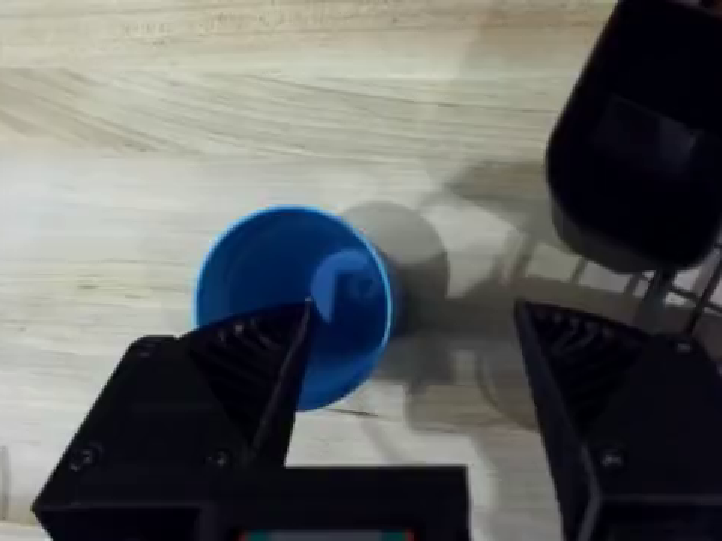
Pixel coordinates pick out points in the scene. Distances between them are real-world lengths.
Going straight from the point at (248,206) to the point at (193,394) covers twenty centimetres.
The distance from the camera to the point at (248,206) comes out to thirty-two centimetres.
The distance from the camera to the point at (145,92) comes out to thirty-four centimetres.
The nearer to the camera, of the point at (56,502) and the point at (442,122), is the point at (56,502).
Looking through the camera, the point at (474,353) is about twenty-nine centimetres away.
